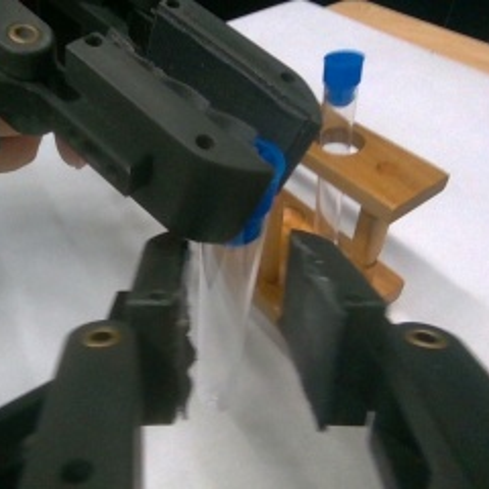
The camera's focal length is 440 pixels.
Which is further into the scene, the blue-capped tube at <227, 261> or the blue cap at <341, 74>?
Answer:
the blue cap
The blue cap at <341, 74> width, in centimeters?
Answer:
1.4 centimeters
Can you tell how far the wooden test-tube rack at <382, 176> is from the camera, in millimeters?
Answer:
186 millimeters
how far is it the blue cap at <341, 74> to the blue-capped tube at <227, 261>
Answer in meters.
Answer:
0.121 meters
